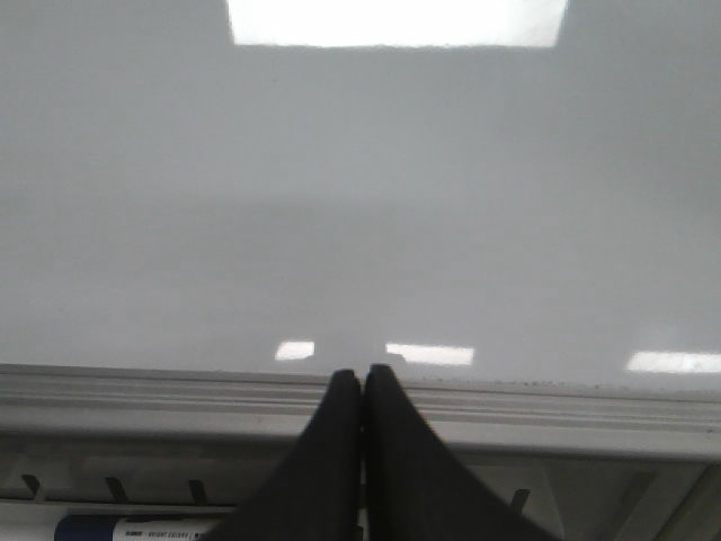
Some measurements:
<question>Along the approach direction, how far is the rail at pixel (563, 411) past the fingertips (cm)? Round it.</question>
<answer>Around 5 centimetres to go.</answer>
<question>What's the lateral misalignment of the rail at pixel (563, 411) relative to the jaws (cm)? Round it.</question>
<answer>6 centimetres right to line up with the rail at pixel (563, 411).</answer>
